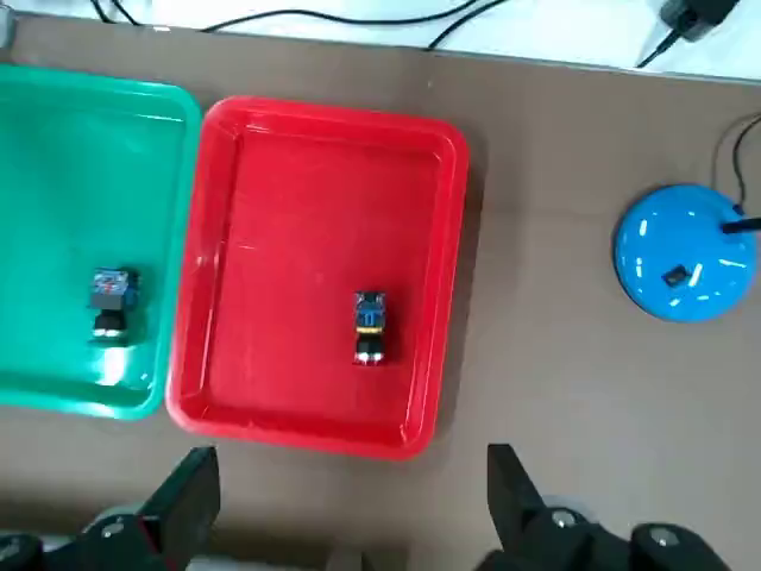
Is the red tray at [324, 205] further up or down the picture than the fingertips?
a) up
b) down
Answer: a)
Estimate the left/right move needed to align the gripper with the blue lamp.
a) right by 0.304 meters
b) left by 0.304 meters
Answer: a)
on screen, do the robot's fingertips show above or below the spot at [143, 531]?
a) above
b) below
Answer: a)
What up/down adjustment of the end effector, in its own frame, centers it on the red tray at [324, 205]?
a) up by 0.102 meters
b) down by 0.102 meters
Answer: a)
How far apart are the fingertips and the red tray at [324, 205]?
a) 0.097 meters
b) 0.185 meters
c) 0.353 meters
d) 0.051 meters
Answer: c)
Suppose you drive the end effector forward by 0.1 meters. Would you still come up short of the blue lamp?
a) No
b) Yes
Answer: b)
